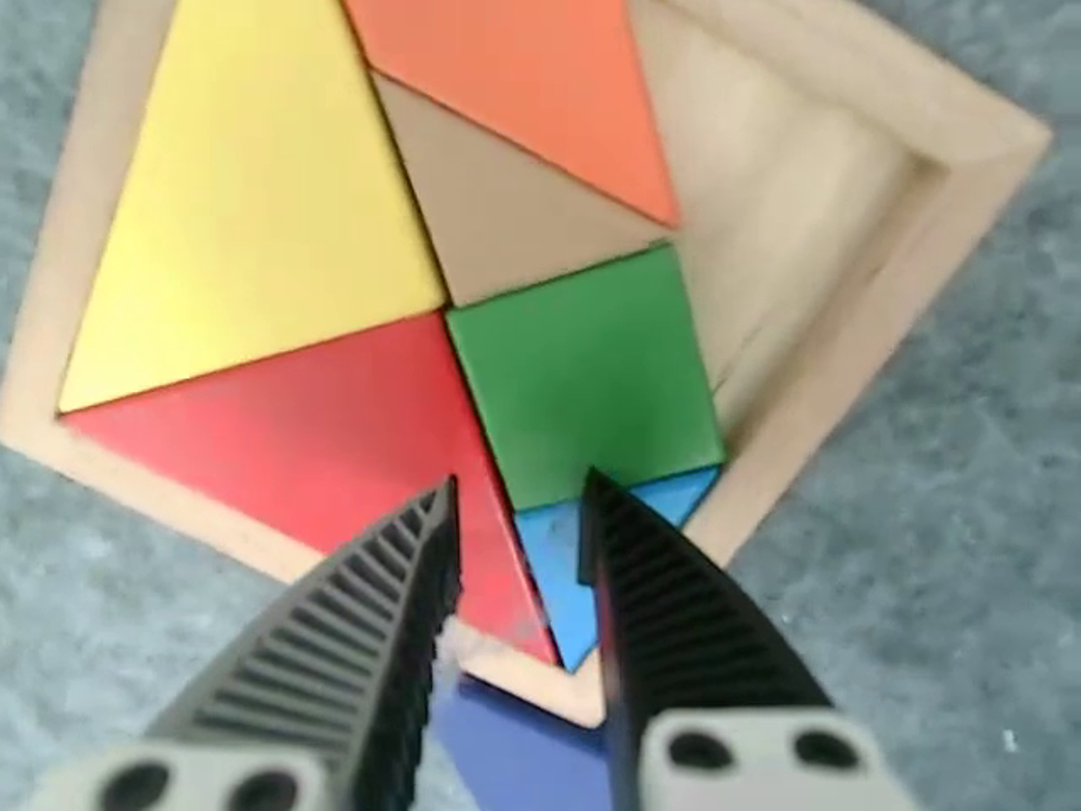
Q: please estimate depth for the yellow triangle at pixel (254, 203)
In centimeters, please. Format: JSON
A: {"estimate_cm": 10.5}
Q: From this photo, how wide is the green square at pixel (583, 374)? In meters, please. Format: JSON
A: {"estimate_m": 0.034}
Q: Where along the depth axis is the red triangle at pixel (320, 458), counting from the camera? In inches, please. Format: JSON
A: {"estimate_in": 4.8}
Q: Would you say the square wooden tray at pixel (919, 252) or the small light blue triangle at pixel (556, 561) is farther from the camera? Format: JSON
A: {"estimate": "small light blue triangle"}
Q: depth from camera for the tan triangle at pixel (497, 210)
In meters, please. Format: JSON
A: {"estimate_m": 0.105}
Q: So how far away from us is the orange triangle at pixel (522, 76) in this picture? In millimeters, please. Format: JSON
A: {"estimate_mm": 98}
